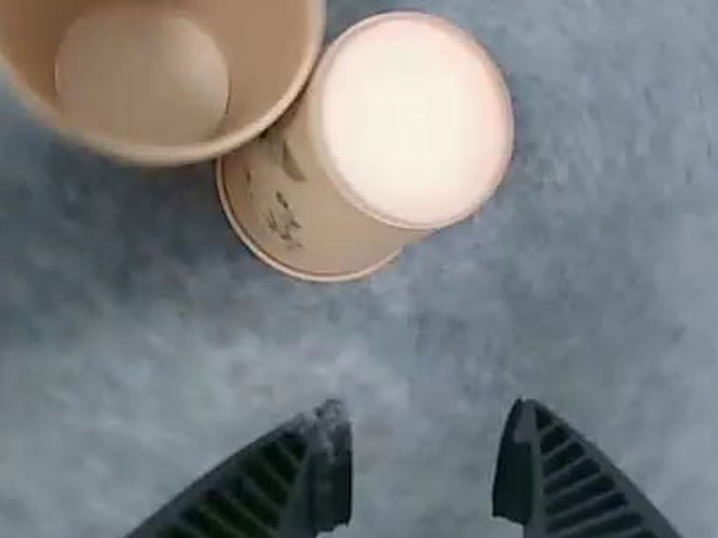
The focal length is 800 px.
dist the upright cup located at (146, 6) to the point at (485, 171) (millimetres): 126
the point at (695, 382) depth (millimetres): 320
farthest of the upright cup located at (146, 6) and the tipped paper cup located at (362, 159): upright cup
